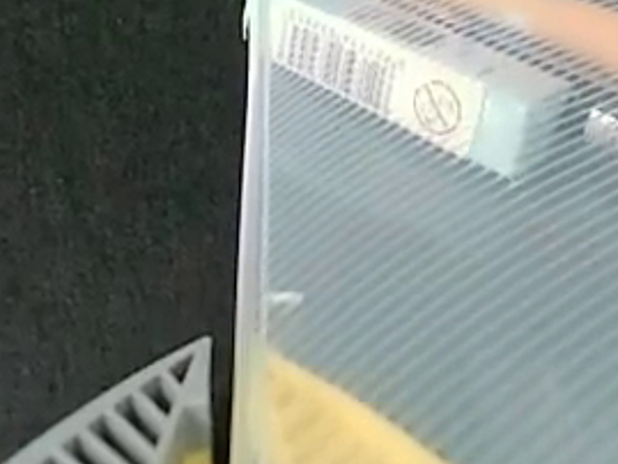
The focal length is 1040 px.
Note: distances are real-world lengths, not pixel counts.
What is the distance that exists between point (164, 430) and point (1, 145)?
0.15m

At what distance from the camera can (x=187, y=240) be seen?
0.25 meters

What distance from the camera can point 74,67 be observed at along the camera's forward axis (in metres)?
0.24

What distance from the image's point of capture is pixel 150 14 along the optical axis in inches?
9.24

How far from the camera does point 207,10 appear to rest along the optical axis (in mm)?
234

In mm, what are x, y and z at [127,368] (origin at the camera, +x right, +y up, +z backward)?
(-45, -34, -258)

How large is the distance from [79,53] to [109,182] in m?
0.03

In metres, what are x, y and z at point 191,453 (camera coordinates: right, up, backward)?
(-0.012, -0.023, -0.107)

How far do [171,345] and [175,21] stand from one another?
0.258 ft

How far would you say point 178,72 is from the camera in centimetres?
23.8

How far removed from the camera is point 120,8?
0.23 m

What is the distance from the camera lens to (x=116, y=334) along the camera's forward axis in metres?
0.25

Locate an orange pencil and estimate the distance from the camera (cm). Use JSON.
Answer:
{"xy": [603, 49], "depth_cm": 18.6}

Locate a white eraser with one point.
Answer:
(405, 81)

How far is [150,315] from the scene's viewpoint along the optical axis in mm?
253

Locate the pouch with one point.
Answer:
[534, 359]
